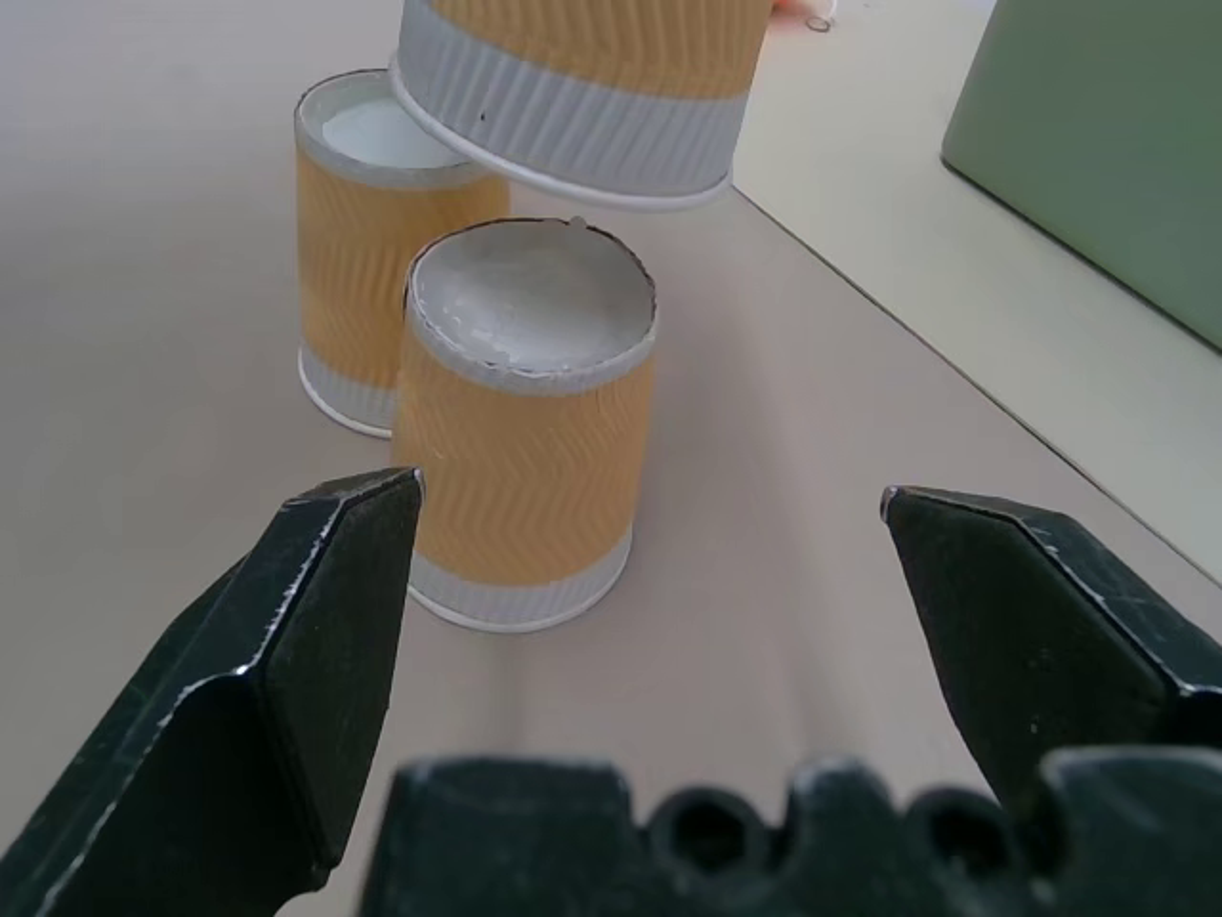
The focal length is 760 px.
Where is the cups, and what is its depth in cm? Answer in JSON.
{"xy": [526, 449], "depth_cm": 15.8}
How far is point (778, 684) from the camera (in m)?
0.198
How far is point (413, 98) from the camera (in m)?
0.146
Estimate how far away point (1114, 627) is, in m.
0.063
